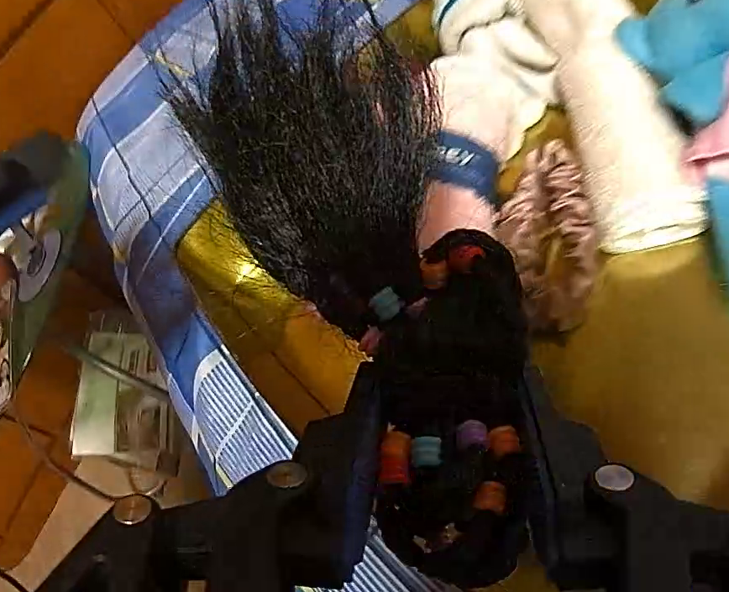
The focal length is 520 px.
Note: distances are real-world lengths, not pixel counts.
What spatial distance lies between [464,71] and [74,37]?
78.1 cm

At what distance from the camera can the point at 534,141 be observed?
234 mm

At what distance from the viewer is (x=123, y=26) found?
73.4 centimetres

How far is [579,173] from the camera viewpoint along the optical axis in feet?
0.63

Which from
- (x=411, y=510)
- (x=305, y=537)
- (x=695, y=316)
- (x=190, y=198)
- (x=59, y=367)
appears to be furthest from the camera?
(x=59, y=367)

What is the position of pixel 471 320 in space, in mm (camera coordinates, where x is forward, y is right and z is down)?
(109, 23, 5)

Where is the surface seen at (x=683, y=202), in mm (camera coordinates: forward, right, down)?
(161, 116, -33)

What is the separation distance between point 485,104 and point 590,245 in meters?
0.08

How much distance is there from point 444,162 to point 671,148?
9.3cm

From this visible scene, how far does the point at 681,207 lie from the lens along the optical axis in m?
0.16

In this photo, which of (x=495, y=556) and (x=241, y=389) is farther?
(x=241, y=389)

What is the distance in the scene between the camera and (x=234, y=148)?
0.396 feet

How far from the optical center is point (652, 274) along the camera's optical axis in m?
0.18

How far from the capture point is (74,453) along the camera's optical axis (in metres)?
0.78

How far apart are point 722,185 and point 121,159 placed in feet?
1.68

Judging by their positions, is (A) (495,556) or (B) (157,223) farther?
(B) (157,223)

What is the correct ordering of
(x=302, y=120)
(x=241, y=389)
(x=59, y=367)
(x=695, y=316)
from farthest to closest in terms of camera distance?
(x=59, y=367), (x=241, y=389), (x=695, y=316), (x=302, y=120)

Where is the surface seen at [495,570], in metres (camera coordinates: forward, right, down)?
(0.086, 0.023, 0.053)

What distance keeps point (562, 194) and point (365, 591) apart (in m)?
0.18

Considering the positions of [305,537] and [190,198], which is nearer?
[305,537]

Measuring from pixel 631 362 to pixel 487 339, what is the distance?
9.8 centimetres

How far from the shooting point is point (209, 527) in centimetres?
7.4

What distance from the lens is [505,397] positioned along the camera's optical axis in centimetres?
10.4
